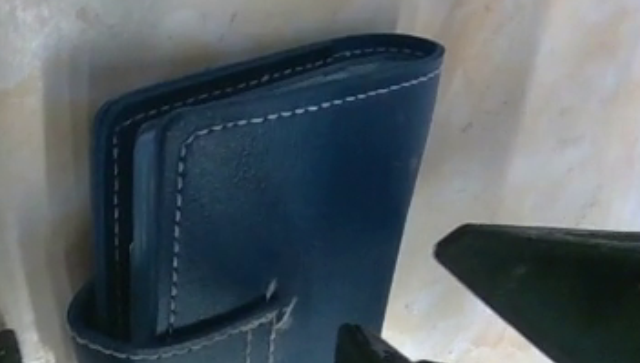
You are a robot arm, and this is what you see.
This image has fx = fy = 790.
Measured from the camera, point [327, 278] is 0.162 meters away.
From point [405, 97] to point [39, 172] it is 0.071 meters.
The camera is separated from point [39, 172] by 0.132 meters.
The range from the camera to point [243, 290] is 0.145 meters.
